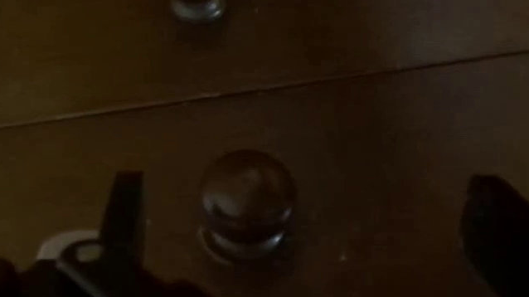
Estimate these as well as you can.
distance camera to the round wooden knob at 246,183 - 17.2 cm
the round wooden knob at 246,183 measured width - 2.5 cm
